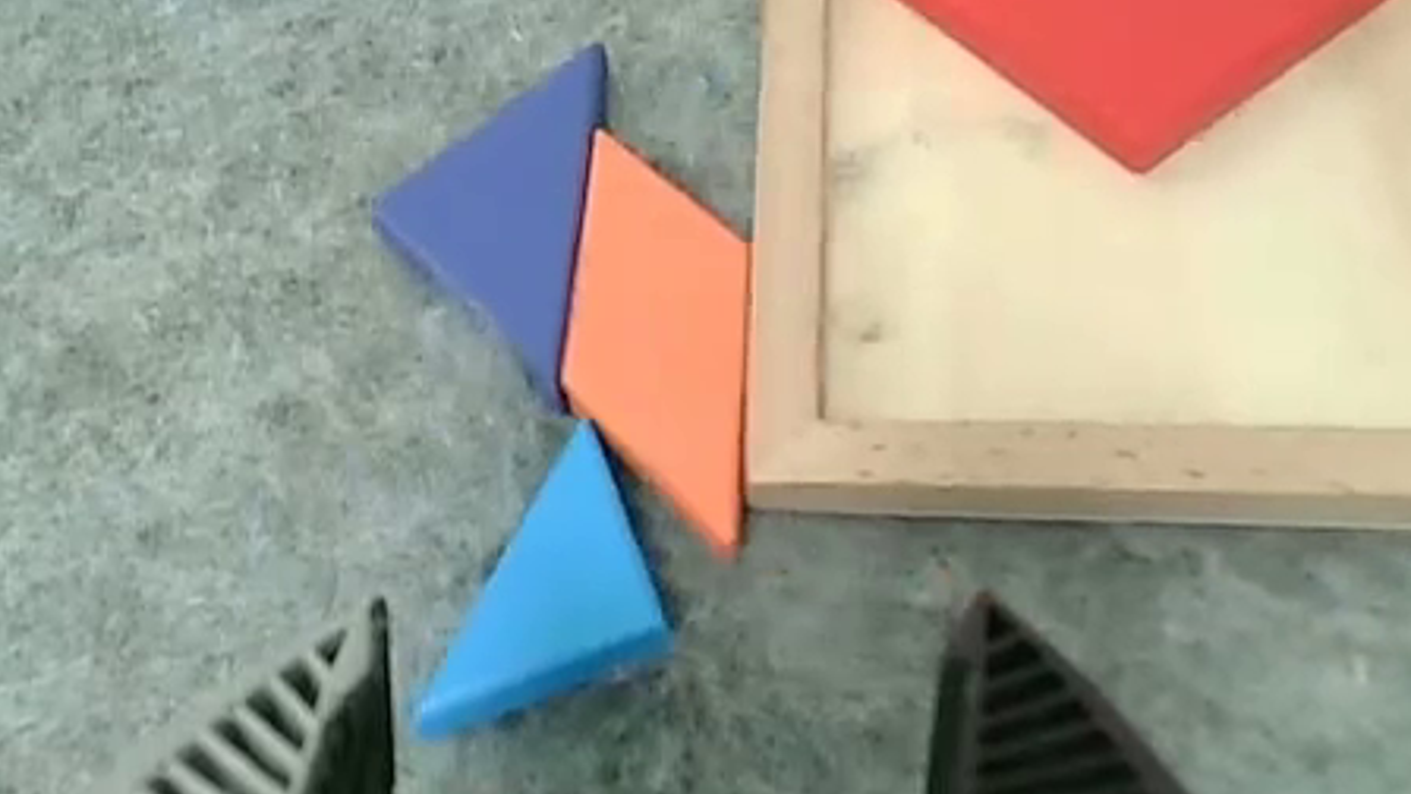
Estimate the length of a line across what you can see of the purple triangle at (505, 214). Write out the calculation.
Physical size ≈ 3.2 cm
Opposite edges: (381, 195), (580, 226)
Size in pixels = √((580 − 381)² + (226 − 195)²) = 201 px
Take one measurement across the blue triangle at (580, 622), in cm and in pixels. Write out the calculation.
Physical size ≈ 2.3 cm
Opposite edges: (494, 573), (650, 662)
Size in pixels = √((650 − 494)² + (662 − 573)²) = 180 px
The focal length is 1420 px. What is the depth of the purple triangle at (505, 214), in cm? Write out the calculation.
Depth = focal length × physical size / size in pixels = 1420 × 3.2 / 201 = 22.6 cm
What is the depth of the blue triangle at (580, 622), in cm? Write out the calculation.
Depth = focal length × physical size / size in pixels = 1420 × 2.3 / 180 = 18.1 cm
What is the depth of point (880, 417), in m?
0.194
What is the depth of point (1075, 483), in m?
0.183
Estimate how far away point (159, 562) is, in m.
0.203
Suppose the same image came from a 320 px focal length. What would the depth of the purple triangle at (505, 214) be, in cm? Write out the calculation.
Depth = focal length × physical size / size in pixels = 320 × 3.2 / 201 = 5.1 cm
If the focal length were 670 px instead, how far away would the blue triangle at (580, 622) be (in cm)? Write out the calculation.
Depth = focal length × physical size / size in pixels = 670 × 2.3 / 180 = 8.6 cm
